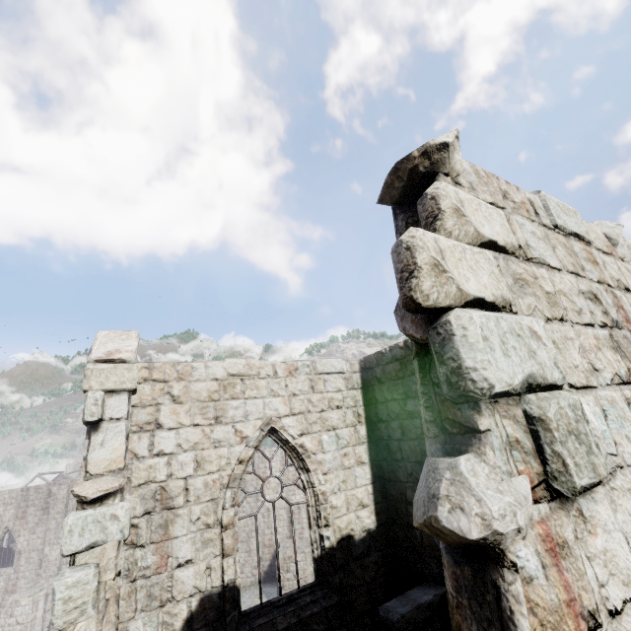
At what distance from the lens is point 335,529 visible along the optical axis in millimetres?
6320

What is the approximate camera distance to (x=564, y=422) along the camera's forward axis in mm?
1360

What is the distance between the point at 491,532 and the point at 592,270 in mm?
2630

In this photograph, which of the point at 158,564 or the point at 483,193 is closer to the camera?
the point at 483,193

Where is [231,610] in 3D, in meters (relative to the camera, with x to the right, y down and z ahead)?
(-1.34, 4.68, 5.00)

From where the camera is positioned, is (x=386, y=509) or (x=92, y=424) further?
(x=386, y=509)

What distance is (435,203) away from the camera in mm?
1723

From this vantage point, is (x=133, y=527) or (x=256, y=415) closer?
(x=133, y=527)

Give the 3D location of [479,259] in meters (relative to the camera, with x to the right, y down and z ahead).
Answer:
(0.85, -0.29, 1.63)

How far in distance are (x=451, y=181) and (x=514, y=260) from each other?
0.62 meters

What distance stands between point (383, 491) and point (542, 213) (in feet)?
21.8

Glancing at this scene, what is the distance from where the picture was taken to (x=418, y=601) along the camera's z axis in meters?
5.34

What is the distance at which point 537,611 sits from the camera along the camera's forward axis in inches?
40.1

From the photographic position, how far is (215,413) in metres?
6.02

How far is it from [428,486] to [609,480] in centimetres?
105

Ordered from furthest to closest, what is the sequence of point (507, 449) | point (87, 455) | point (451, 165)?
1. point (87, 455)
2. point (451, 165)
3. point (507, 449)

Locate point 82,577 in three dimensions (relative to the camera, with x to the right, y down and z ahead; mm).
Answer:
(-2115, 2374, 2861)

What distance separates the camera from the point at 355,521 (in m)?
6.59

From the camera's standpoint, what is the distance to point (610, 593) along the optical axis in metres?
1.23

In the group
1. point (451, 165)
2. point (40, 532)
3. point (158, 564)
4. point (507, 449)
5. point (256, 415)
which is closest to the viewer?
point (507, 449)

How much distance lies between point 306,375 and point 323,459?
6.04ft

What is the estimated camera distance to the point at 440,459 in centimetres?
133

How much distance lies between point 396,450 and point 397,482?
673 millimetres
